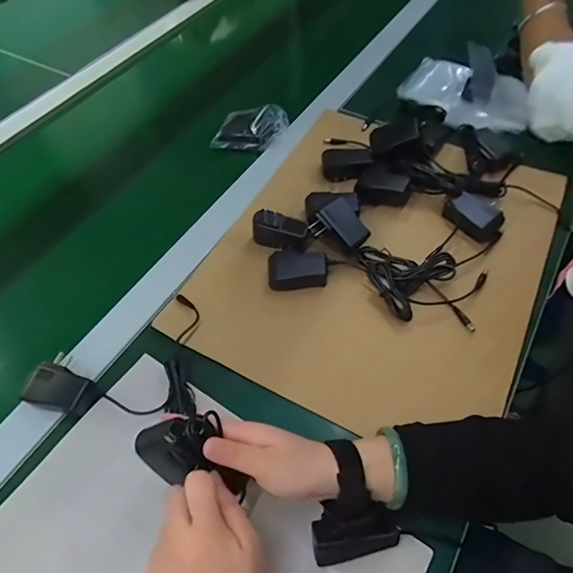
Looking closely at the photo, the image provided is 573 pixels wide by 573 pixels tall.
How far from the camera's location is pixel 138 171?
0.726 meters

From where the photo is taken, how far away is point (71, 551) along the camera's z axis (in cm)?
40.4

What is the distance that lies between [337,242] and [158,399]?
0.281 meters

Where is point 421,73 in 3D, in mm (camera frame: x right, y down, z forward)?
(253, -399, 849)

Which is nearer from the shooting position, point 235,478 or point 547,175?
point 235,478

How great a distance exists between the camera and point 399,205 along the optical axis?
64.5 centimetres

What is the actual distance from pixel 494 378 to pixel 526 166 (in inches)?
12.62

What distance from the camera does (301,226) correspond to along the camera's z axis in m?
0.586

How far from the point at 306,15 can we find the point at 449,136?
3.187 ft

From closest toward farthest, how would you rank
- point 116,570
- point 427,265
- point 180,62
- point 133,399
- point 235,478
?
point 235,478 → point 116,570 → point 133,399 → point 427,265 → point 180,62

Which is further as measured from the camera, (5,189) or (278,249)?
(5,189)

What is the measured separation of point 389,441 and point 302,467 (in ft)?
0.280

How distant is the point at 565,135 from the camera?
1.247 feet

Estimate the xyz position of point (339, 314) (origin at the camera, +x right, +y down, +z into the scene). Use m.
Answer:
(0.072, 0.038, 0.622)

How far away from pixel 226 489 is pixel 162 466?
6.0 centimetres

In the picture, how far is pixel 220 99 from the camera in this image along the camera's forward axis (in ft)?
4.519

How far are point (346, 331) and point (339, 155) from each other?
262 mm

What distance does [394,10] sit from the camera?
48.03 inches

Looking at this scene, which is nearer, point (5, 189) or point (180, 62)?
point (5, 189)

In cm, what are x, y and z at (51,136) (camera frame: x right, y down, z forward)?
(-37.0, -23.7, 71.5)

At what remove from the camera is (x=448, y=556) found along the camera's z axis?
402 mm

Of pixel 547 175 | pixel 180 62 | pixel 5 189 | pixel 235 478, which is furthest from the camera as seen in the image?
pixel 180 62

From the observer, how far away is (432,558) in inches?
15.80
